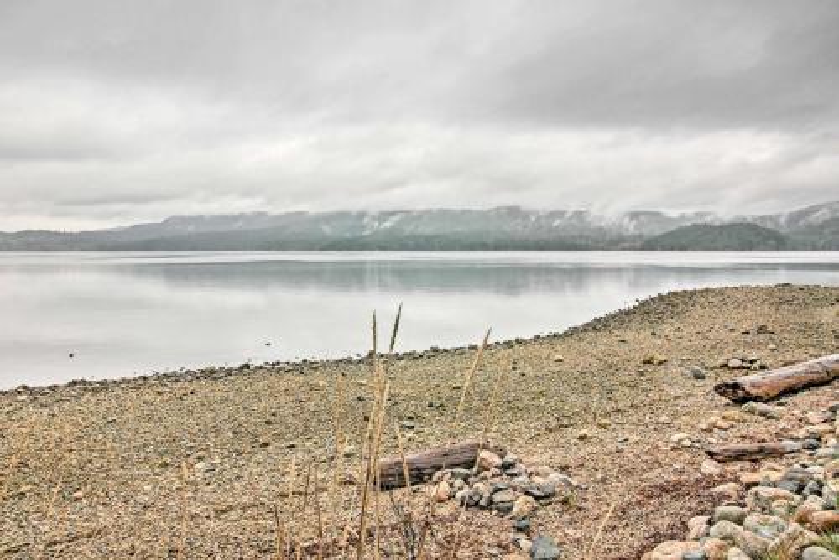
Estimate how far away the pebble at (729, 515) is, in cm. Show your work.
Endpoints: (712, 513), (746, 516)
True size ≈ 29.3 cm
Size in pixels = √((746 − 712)² + (516 − 513)²) = 34 px
Focal length ≈ 670 px
Distance from the camera = focal length × true size ÷ size in pixels = 670 × 29.3 ÷ 34 = 577.4 cm
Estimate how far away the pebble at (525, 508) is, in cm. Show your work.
Endpoints: (512, 506), (538, 506)
True size ≈ 26.7 cm
Size in pixels = 538 − 512 = 26 px
Distance from the camera = focal length × true size ÷ size in pixels = 670 × 26.7 ÷ 26 = 688.0 cm
